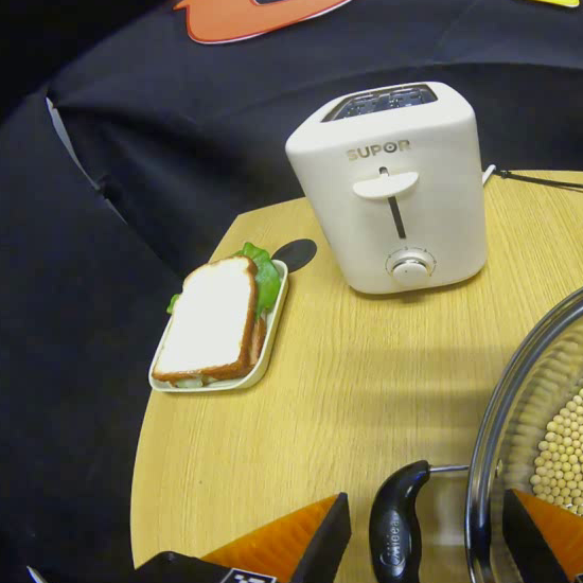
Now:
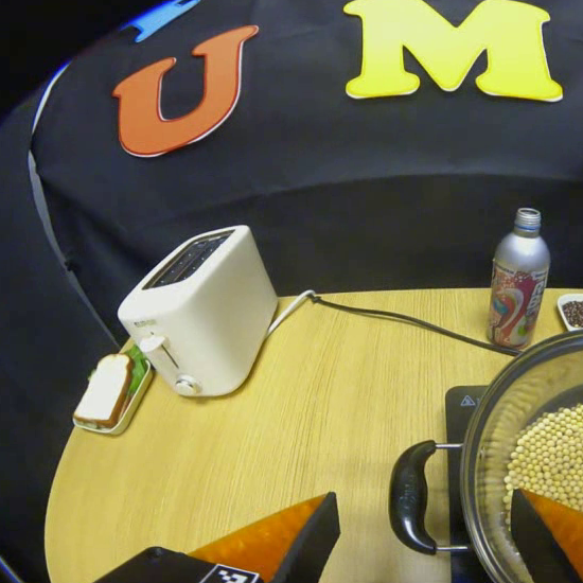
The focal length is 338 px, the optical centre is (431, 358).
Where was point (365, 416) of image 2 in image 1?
[367, 386]
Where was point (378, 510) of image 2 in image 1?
hidden
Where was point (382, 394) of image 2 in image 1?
[388, 355]
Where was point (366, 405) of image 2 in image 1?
[368, 371]
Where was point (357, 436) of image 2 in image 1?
[358, 415]
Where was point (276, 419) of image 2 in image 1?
[259, 396]
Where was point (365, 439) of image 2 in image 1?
[368, 420]
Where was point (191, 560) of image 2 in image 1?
on the gripper
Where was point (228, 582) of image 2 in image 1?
on the gripper
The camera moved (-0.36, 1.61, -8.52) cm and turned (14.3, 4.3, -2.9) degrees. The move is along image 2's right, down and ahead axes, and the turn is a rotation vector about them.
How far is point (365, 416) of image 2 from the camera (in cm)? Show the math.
Same point in image 1: (367, 386)
Lens distortion: too large to triangulate
Depth by eye ≈ 30.0 cm
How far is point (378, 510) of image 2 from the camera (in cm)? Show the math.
Same point in image 1: hidden, so can't triangulate
Depth by eye ≈ 23.3 cm
